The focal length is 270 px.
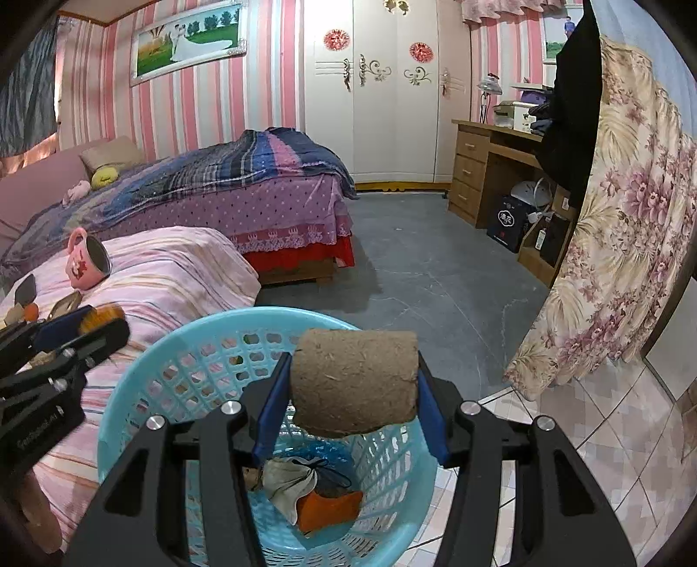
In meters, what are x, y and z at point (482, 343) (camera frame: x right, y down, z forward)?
(0.471, 0.203, 0.856)

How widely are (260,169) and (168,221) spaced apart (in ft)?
1.235

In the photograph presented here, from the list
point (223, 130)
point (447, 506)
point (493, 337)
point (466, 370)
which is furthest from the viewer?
point (223, 130)

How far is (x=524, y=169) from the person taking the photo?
4.714 ft

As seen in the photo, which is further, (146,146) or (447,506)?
(146,146)

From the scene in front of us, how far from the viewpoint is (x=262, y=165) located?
841 millimetres

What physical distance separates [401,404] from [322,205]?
0.841 meters

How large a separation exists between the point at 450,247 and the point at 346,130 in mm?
1323

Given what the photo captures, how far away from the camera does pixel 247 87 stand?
1.977 m

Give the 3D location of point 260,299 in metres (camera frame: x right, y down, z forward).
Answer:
(-0.358, 0.053, 1.041)

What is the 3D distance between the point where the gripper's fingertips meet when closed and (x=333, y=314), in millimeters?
860

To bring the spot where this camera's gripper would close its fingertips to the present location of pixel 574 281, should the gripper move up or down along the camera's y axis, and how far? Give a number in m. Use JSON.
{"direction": "up", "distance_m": 0.045}

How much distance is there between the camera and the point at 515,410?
2.036 ft

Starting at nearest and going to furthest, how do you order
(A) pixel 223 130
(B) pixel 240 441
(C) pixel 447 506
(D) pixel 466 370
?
1. (B) pixel 240 441
2. (C) pixel 447 506
3. (D) pixel 466 370
4. (A) pixel 223 130

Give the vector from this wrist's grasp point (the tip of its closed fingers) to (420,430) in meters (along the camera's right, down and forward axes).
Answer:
(0.044, 0.054, 0.018)

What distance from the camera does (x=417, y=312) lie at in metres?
0.999

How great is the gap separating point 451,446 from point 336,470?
0.926 feet

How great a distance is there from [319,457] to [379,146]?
7.636 feet

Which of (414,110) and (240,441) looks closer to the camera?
(240,441)

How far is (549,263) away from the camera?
3.708ft

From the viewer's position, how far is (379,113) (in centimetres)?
192.4

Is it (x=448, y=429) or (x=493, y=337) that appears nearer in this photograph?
(x=448, y=429)

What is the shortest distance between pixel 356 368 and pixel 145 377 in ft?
0.660

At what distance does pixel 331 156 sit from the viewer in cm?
92.0

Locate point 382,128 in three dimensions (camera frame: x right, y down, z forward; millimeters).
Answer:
(287, -1345, 2009)

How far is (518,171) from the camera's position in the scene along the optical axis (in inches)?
57.04

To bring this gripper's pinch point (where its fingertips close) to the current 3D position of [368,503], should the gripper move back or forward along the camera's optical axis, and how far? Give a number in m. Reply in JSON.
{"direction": "forward", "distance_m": 0.081}
